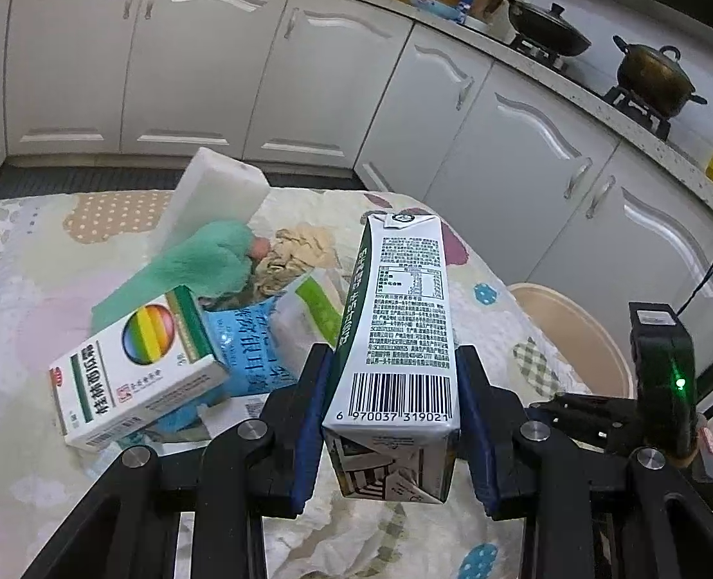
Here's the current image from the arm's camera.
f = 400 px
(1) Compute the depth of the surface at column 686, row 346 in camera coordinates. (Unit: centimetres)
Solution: 13.2 cm, roughly.
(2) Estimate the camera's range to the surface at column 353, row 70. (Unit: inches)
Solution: It's roughly 49.2 in from the lens.
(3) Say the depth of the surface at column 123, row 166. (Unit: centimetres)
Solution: I'd estimate 116.7 cm.
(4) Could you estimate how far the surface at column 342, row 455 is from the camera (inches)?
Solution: Depth: 4.0 in.
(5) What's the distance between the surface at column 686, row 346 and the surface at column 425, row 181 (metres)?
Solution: Around 1.134 m, point to point.
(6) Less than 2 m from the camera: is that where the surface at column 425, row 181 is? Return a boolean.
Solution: True
